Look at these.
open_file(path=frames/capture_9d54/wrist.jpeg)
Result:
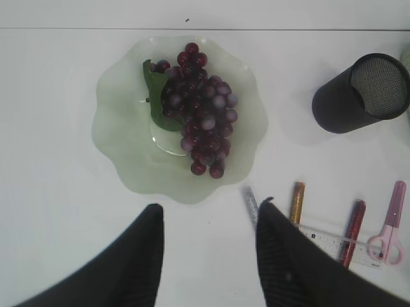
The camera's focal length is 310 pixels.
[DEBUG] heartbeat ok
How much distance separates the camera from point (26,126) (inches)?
16.8 inches
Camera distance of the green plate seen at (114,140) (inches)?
15.7 inches
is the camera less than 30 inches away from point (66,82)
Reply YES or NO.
YES
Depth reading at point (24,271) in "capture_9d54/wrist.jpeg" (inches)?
15.7 inches
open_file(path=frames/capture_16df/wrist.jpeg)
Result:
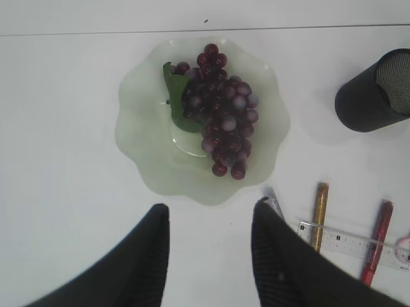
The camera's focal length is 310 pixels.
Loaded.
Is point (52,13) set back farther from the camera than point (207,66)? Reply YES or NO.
YES
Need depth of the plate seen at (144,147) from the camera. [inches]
16.1 inches
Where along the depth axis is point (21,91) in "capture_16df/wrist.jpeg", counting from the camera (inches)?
17.5 inches
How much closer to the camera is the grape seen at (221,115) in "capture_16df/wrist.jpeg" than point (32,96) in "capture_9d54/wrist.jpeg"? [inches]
2.3 inches
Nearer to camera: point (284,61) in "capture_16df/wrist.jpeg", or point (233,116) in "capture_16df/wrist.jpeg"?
Point (233,116) in "capture_16df/wrist.jpeg"
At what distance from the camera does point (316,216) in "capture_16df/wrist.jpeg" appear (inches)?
16.8 inches
